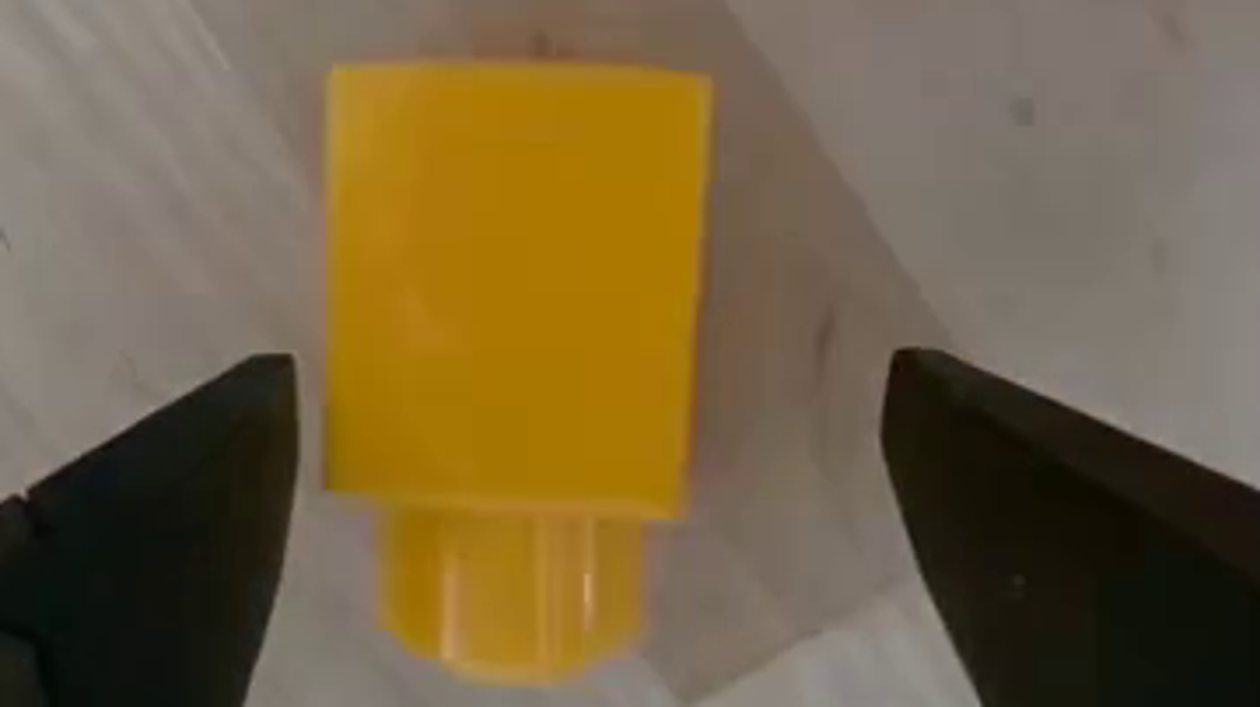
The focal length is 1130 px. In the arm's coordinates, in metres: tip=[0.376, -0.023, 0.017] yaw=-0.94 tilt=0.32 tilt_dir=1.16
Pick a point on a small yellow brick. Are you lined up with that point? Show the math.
Small yellow brick: at (516, 323)
Spot straight below the gripper: (584, 394)
Offset right in the image ≈ -0.006 m
Offset up in the image ≈ 0.009 m
Image right, in the arm's axes = (cos(yaw), sin(yaw)) = (cos(-0.94), sin(-0.94)) = (0.590, -0.808)
Image up, in the arm's axes = (-sin(yaw), cos(yaw)) = (0.808, 0.590)
Move = offset right × image right + offset up × image up = -0.006 × (0.590, -0.808) + 0.009 × (0.808, 0.590) = (0.004, 0.010) m
New position = tip + move = (0.376, -0.023) + (0.004, 0.010) = (0.380, -0.013) m
Distance to move = √(0.004² + 0.010²) = 0.011 m
Lined up (within 0.02 m)? 0.011 < 0.02, so yes
